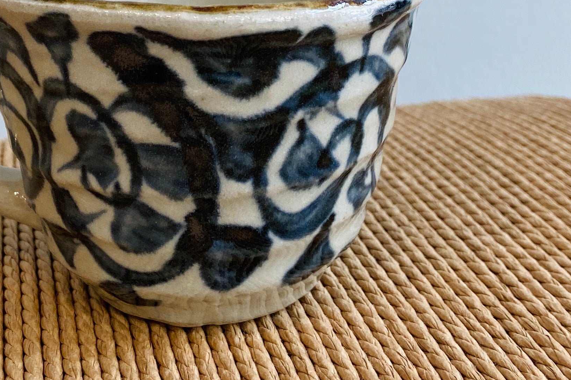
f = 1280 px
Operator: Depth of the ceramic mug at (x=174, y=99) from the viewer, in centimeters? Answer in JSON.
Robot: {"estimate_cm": 22.3}
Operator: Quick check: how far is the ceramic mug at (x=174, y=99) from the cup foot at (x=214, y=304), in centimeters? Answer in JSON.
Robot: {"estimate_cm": 5.1}
